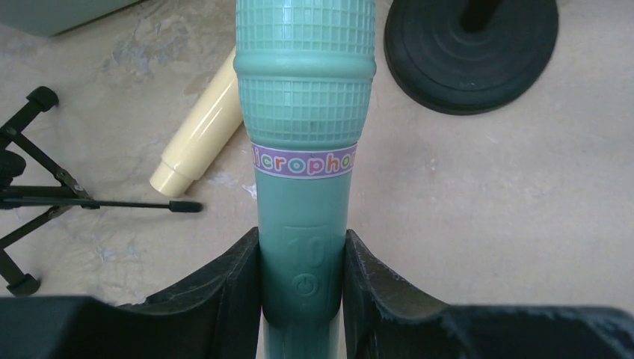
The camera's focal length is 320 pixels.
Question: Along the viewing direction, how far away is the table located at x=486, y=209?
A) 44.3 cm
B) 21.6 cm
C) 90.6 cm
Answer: B

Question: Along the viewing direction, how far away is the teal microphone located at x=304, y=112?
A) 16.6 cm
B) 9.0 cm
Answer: B

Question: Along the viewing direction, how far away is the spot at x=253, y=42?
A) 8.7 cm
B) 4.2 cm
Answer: A

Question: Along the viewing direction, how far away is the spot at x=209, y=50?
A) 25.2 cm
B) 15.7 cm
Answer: A

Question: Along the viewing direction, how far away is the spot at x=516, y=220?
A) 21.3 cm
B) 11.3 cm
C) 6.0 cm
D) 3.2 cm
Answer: A

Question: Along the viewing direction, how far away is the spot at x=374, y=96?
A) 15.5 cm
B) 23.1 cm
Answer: B

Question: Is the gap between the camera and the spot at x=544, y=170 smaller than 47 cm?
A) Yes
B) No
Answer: A

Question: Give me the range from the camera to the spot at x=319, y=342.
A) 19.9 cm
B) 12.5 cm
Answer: B

